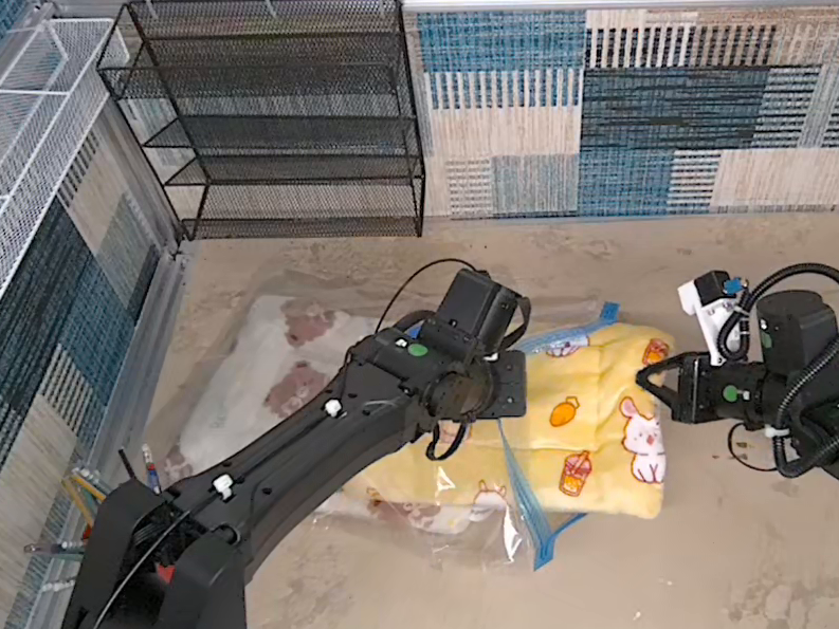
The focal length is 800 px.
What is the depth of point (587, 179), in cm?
121.6
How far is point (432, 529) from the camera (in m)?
0.90
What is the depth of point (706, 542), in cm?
91.4
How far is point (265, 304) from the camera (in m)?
1.10
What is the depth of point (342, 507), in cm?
91.6
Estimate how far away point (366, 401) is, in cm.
56.9
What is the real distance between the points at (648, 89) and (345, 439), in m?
0.73
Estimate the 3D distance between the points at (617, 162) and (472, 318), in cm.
59.4
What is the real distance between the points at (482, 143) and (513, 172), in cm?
7.2
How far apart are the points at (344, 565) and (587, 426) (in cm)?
31.6
